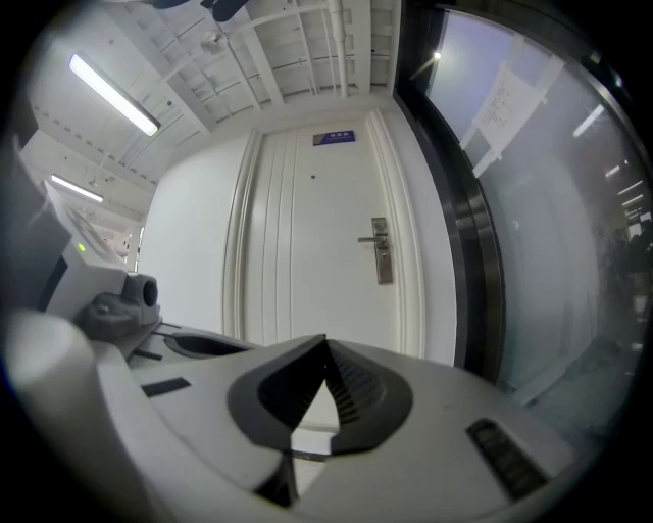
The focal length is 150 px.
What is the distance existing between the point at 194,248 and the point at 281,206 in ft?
2.127

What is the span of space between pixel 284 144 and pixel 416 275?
1.180 meters

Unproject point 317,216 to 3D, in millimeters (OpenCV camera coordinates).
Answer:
(-44, -224, 795)

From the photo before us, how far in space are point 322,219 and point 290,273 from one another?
0.327 meters

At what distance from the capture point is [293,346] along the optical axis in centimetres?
8.8

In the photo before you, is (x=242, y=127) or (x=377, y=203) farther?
(x=242, y=127)

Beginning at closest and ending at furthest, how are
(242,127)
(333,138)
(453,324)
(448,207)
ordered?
1. (453,324)
2. (448,207)
3. (333,138)
4. (242,127)

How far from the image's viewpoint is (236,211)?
0.807 meters

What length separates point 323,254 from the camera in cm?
75.3

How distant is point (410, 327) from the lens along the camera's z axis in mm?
603

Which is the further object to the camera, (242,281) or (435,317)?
(242,281)

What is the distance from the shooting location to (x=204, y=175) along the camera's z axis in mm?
943

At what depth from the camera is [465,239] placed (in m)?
0.589

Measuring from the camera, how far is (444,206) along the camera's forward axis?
26.95 inches

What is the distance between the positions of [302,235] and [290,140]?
760 mm

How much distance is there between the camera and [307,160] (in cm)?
87.5

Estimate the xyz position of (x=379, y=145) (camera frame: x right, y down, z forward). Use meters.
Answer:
(0.332, -0.706, 0.805)

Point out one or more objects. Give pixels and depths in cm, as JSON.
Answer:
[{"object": "lock plate", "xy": [382, 253], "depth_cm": 70.9}]
